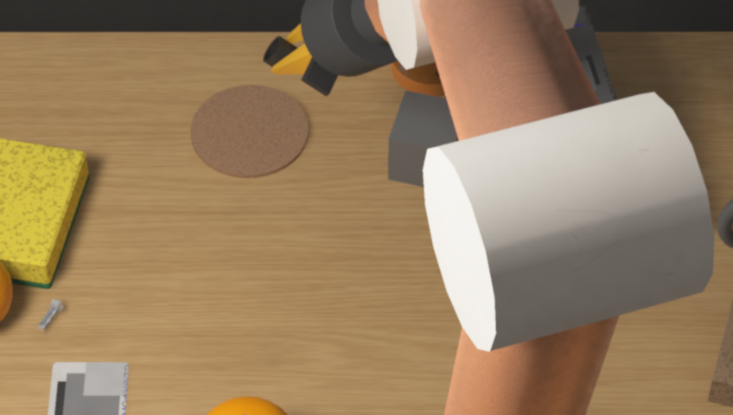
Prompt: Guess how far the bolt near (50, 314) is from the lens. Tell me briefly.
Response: It's about 1.6 m away.

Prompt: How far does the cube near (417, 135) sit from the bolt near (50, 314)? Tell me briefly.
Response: roughly 0.3 m

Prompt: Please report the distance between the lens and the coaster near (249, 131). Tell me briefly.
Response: Somewhere near 1.8 m.

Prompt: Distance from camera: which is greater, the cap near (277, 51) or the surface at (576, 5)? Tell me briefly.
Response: the cap near (277, 51)

